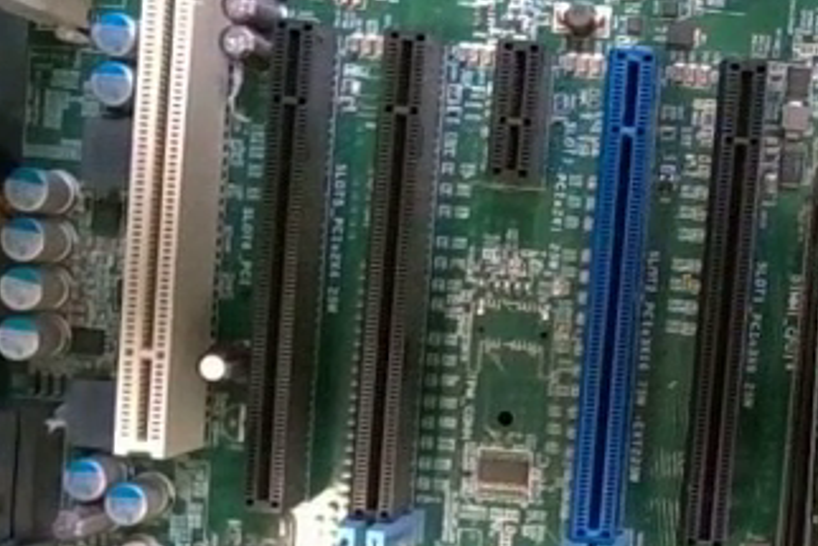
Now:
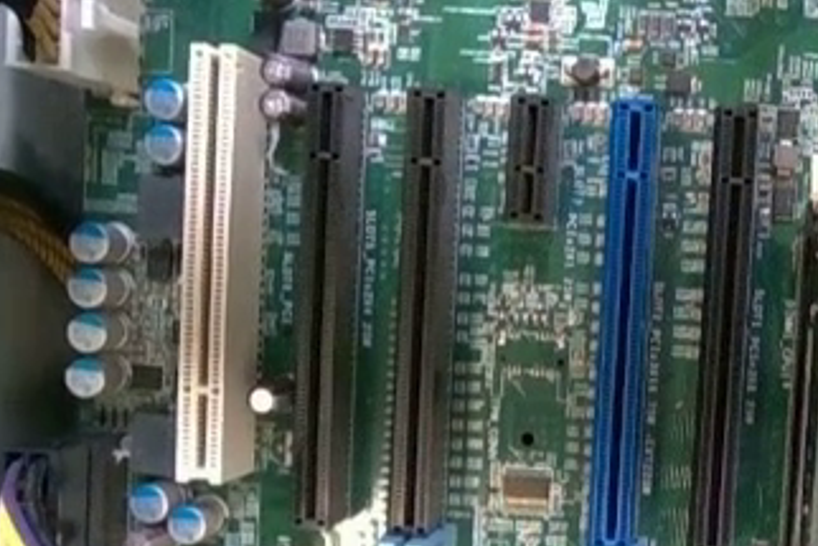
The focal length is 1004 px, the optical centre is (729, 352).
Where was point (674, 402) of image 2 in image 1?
[667, 382]
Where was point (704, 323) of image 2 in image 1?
[702, 297]
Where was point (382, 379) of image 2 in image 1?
[347, 349]
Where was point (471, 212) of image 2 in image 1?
[450, 168]
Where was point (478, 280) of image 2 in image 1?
[456, 243]
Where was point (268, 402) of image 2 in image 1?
[219, 369]
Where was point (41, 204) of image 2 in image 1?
out of view
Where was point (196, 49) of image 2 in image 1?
out of view
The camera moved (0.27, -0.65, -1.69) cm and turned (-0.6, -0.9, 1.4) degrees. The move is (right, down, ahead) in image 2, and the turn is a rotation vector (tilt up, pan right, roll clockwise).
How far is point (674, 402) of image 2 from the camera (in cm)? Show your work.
Same point in image 1: (667, 382)
Lens distortion: small
Corrected for the turn = (667, 382) rotated by (0.6, 0.9, -1.4) degrees = (683, 373)
Disparity in y = 373 - 402 = -29 px
Pixels from centre = 373 - 352 = 21 px
Depth = (focal length × move down - pixels from centre × move ahead) / disparity = (1004 × (-0.65) - 21 × (-1.69)) / (-29) = (-652.6 - (-35.49)) / (-29) = -617.11 / (-29) = 21.3 cm
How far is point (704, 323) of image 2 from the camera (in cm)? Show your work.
Same point in image 1: (702, 297)
Lens distortion: small
Corrected for the turn = (702, 297) rotated by (0.6, 0.9, -1.4) degrees = (716, 287)
Disparity in y = 287 - 323 = -36 px
Pixels from centre = 287 - 352 = -65 px
Depth = (focal length × move down - pixels from centre × move ahead) / disparity = (1004 × (-0.65) - (-65) × (-1.69)) / (-36) = (-652.6 - 109.85) / (-36) = -762.45 / (-36) = 21.2 cm
